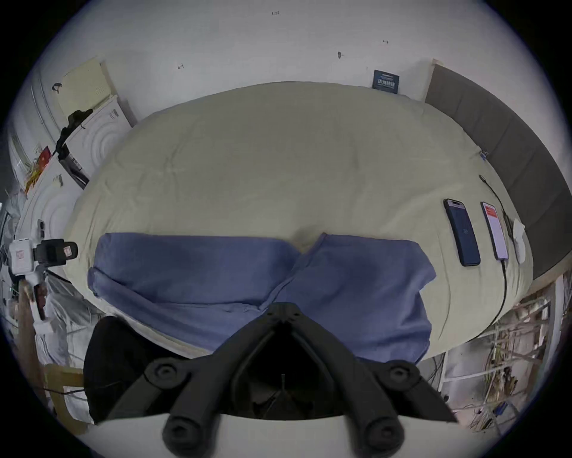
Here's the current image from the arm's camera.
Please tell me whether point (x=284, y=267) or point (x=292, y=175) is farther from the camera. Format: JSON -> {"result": "point (x=292, y=175)"}
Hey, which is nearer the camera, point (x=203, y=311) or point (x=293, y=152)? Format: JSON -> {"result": "point (x=203, y=311)"}
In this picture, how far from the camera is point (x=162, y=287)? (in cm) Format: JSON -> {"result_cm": 21.2}
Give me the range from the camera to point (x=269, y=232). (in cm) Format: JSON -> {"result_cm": 25.1}
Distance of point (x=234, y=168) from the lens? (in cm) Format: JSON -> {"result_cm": 32.5}
